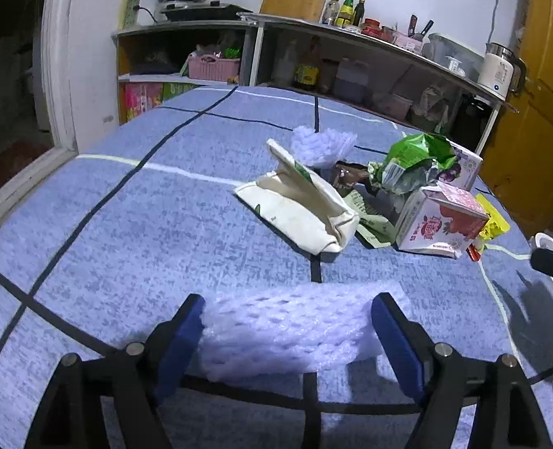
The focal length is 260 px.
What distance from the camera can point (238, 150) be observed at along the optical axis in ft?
0.823

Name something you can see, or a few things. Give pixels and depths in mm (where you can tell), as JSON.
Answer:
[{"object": "pink carton", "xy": [437, 226], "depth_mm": 163}, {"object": "pale purple foam net sleeve", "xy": [287, 329]}, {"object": "green wrapper", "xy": [416, 151], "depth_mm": 163}, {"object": "blue cloth", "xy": [146, 213], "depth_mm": 163}, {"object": "white pouch", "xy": [300, 209], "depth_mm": 169}]

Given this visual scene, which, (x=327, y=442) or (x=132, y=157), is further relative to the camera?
(x=132, y=157)

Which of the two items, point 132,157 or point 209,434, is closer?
point 209,434

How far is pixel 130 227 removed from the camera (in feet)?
0.492

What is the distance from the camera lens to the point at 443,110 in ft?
3.224

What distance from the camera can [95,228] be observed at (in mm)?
143

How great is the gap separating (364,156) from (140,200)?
256 millimetres

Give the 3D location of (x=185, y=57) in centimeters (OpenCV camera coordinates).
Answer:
(-43.7, -78.2, 95.8)

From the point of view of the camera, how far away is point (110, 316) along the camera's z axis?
0.103 metres

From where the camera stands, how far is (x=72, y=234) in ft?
0.442

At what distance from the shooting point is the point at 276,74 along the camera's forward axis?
3.575ft

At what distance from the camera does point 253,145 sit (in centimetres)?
26.4

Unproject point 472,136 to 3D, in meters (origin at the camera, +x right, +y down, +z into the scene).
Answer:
(0.969, -0.447, 0.939)

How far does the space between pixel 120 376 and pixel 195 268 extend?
8.6 cm

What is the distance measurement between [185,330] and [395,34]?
1399 mm

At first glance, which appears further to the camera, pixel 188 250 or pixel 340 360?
pixel 188 250

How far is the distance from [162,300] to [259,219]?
0.086m
